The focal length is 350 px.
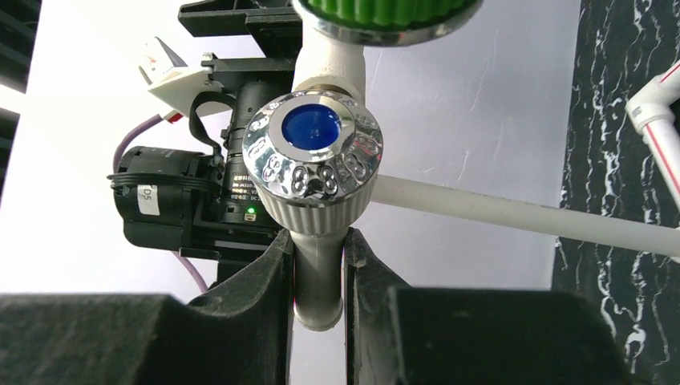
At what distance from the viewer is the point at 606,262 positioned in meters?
0.45

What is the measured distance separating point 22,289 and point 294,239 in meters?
0.76

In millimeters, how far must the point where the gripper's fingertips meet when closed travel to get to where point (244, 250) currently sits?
106

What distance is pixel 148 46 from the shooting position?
0.27 meters

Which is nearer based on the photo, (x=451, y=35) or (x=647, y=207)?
(x=647, y=207)

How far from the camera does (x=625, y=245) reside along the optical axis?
307 mm

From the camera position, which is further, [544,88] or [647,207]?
[544,88]

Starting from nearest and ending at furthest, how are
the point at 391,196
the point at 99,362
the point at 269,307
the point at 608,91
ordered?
the point at 99,362
the point at 269,307
the point at 391,196
the point at 608,91

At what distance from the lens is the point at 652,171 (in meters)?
0.40

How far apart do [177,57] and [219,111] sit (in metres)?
0.05

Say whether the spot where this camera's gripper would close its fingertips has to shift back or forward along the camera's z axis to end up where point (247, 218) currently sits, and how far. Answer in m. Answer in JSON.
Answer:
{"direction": "forward", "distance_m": 0.080}

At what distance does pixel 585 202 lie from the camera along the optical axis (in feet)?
1.65

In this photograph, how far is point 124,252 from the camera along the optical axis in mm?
622

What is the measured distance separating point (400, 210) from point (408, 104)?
192 mm

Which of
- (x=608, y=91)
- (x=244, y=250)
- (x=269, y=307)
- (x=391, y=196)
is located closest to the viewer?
(x=269, y=307)

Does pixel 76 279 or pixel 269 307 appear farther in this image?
pixel 76 279

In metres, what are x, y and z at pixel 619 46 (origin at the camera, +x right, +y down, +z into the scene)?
(0.391, -0.210, 0.482)

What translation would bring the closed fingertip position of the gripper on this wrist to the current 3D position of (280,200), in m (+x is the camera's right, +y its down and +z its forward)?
(-0.009, -0.016, -0.051)

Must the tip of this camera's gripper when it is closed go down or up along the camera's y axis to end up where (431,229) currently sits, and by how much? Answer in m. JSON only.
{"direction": "down", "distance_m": 0.043}

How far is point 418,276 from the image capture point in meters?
0.62

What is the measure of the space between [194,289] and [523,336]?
668 millimetres

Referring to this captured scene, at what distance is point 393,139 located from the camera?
62.7 cm

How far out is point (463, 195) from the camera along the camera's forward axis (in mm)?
298

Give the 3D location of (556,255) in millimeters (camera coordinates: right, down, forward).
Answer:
(346, 95, 552)

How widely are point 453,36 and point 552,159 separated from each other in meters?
0.28

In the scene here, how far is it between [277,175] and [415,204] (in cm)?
21.8

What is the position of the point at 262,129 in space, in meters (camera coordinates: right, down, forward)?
(-0.023, -0.019, 0.101)
